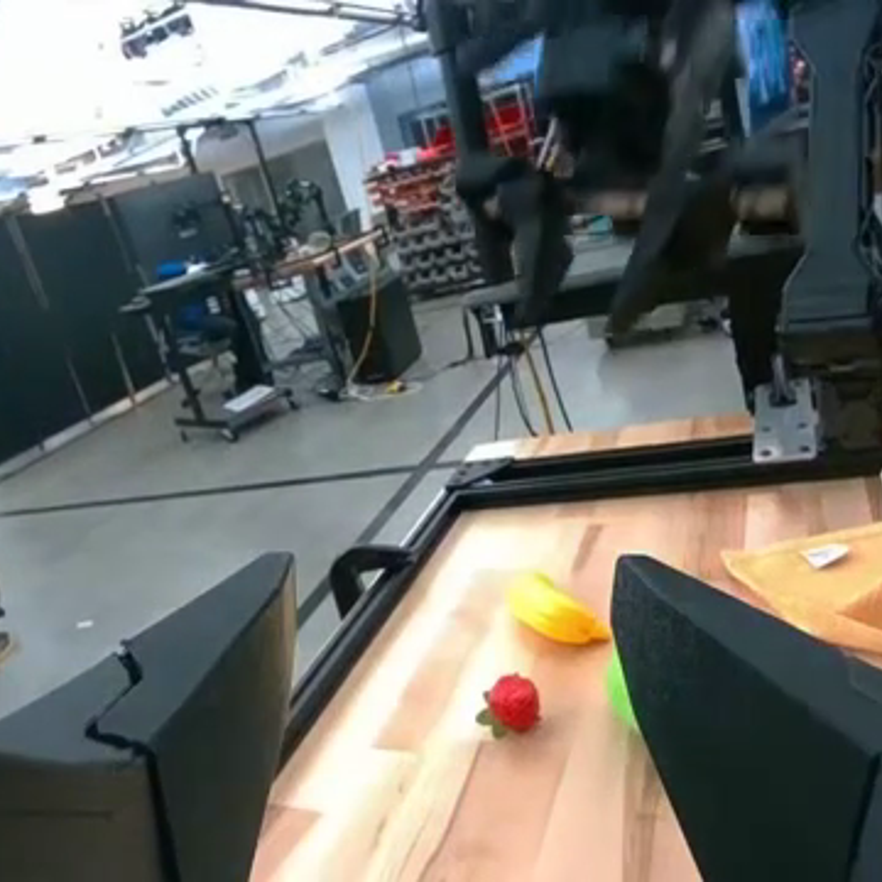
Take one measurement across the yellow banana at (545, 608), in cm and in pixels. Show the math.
Real span ≈ 6.9 cm
Endpoints: (512, 582), (587, 641)
Span in pixels = √((587 − 512)² + (641 − 582)²) = 95 px
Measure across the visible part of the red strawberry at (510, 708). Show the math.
Real span ≈ 3.8 cm
Endpoints: (490, 729), (533, 686)
Span in pixels = √((533 − 490)² + (729 − 686)²) = 61 px
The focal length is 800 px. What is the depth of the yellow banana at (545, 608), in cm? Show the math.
Depth = focal length × real span / span in pixels = 800 × 6.9 / 95 = 58.1 cm
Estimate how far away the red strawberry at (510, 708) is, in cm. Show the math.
Depth = focal length × real span / span in pixels = 800 × 3.8 / 61 = 49.8 cm
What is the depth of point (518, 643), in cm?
59.3
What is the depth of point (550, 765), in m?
0.47
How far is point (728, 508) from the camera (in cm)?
69.0
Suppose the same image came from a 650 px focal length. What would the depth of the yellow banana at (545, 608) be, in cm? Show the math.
Depth = focal length × real span / span in pixels = 650 × 6.9 / 95 = 47.2 cm
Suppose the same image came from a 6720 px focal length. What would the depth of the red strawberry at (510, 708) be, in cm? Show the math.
Depth = focal length × real span / span in pixels = 6720 × 3.8 / 61 = 418.6 cm
